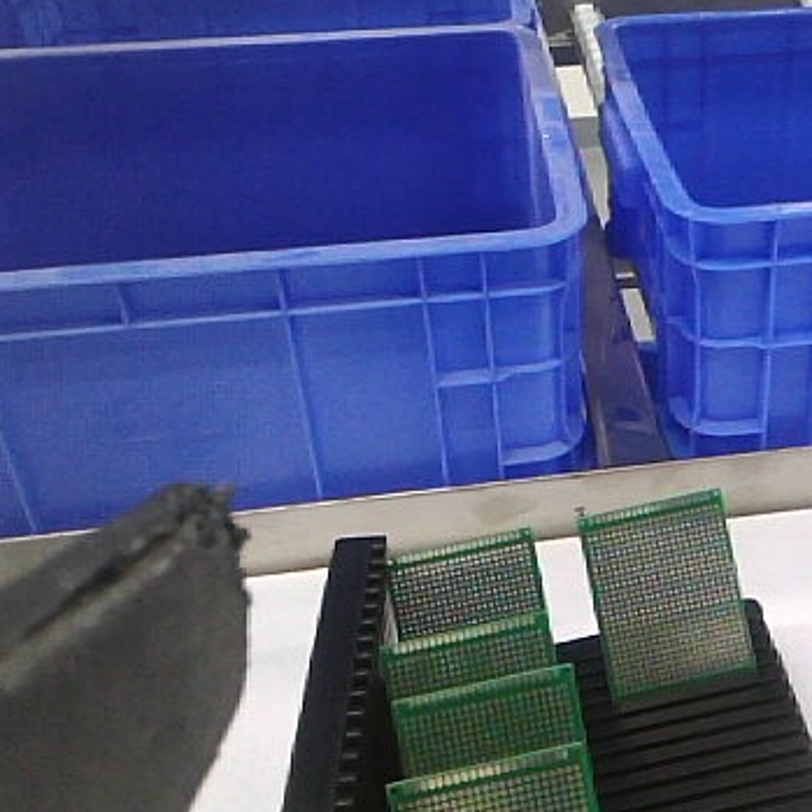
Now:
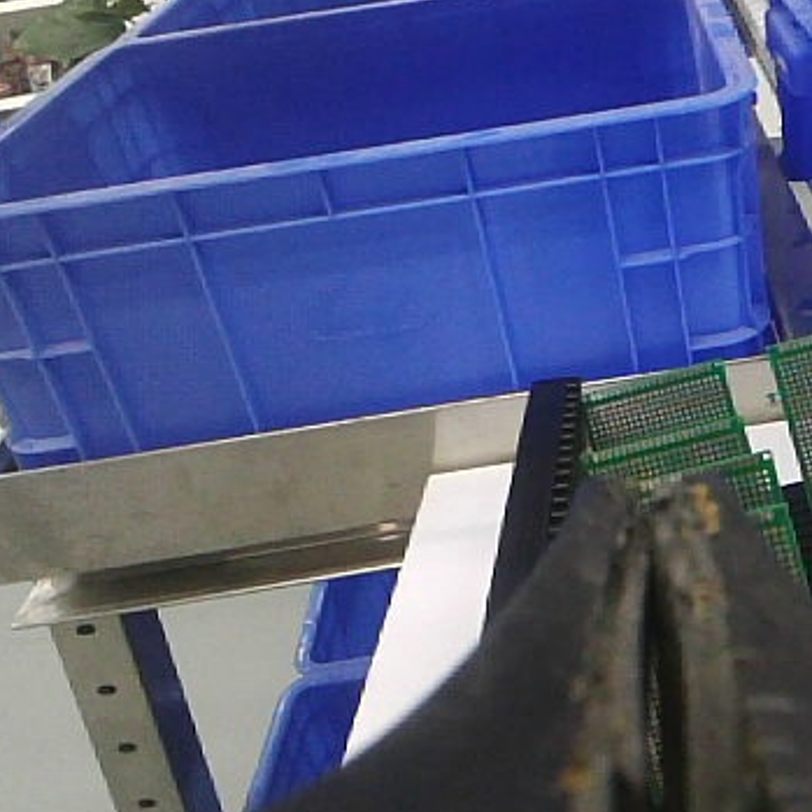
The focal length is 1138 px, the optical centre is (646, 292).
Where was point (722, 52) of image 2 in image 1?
[554, 170]
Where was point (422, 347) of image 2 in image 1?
[221, 453]
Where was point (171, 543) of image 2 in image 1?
out of view
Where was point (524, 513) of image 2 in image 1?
[317, 728]
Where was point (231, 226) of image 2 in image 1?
[14, 330]
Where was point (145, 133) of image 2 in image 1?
out of view
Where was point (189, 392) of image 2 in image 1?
out of view
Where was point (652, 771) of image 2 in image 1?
out of view
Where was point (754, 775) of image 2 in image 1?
on the gripper
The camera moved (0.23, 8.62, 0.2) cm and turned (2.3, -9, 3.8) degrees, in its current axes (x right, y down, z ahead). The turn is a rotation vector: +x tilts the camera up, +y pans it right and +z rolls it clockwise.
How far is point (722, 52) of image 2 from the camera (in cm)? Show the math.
In image 1: (554, 170)
Lens distortion: small
With the camera's turn undone = (554, 170) rotated by (-2.3, 9, -3.8) degrees = (727, 217)
Parallax in y = 217 − 52 = 165 px
Pixels from centre = 217 − 292 = -75 px
Depth = (focal length × move down − pixels from centre × move ahead) ÷ parallax = (1138 × 8.62 − (-75) × 0.2) ÷ 165 = (9809.56 − (-15)) ÷ 165 = 9824.56 ÷ 165 = 59.5 cm
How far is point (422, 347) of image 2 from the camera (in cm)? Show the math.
In image 1: (221, 453)
Lens distortion: small
With the camera's turn undone = (221, 453) rotated by (-2.3, 9, -3.8) degrees = (425, 513)
Parallax in y = 513 − 347 = 166 px
Pixels from centre = 513 − 292 = 221 px
Depth = (focal length × move down − pixels from centre × move ahead) ÷ parallax = (1138 × 8.62 − 221 × 0.2) ÷ 166 = (9809.56 − 44.2) ÷ 166 = 9765.36 ÷ 166 = 58.8 cm
